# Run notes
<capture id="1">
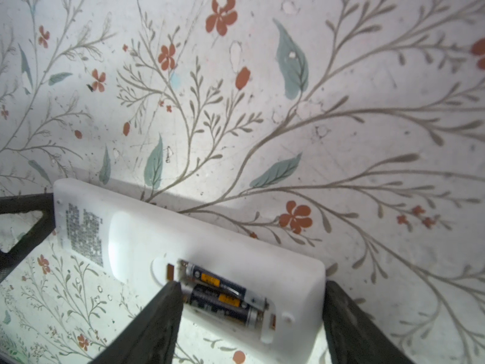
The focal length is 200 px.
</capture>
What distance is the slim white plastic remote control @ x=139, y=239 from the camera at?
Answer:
It's about 11.2 cm away.
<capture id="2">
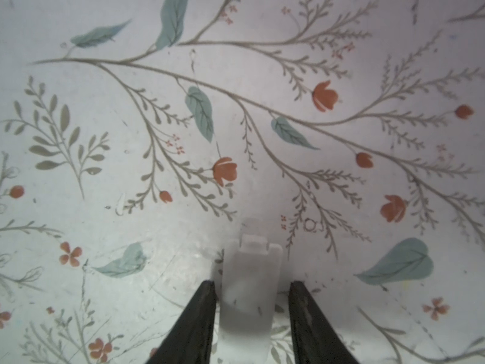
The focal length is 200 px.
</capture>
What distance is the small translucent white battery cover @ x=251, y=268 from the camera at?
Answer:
9.5 cm from the camera.
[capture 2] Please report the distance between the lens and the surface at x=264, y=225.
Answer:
That's 9.5 cm.
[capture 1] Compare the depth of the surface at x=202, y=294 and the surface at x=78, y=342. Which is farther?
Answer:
The surface at x=78, y=342, by depth.
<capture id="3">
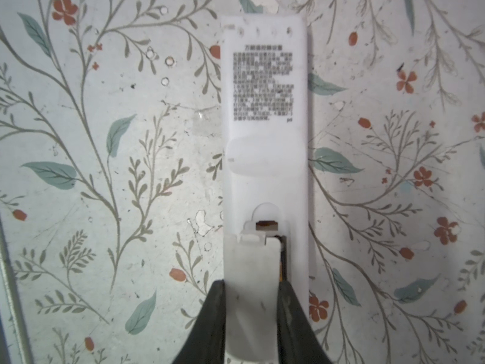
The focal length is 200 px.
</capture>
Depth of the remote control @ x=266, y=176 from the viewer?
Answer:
The remote control @ x=266, y=176 sits about 10.7 cm away.
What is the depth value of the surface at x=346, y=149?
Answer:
Roughly 12.5 cm from the viewpoint.
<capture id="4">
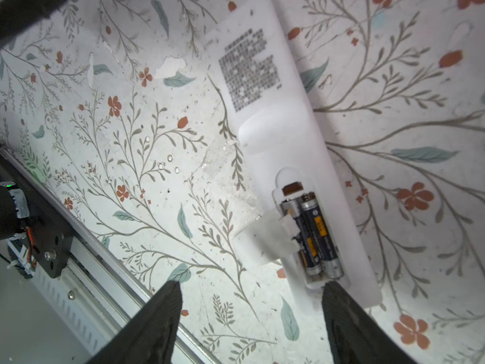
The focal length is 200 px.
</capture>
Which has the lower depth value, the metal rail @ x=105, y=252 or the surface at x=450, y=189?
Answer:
Looks like the surface at x=450, y=189.
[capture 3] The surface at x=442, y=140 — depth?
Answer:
12.3 cm.
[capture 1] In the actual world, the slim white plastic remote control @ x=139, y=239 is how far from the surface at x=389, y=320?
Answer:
Looks like 12.5 cm.
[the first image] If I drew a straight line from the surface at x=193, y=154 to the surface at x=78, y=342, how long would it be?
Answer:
About 21.9 cm apart.
